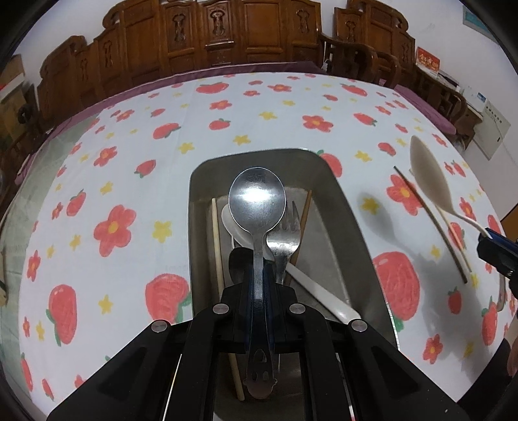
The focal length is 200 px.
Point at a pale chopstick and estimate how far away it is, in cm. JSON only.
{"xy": [232, 358], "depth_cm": 12.9}
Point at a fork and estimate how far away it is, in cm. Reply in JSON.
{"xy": [283, 240], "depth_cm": 14.7}
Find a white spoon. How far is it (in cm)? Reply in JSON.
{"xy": [420, 165], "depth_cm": 9.9}
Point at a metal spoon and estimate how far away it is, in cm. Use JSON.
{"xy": [256, 195], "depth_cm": 14.2}
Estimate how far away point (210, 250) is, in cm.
18.0
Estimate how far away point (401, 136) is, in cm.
30.3
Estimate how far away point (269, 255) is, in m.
0.142
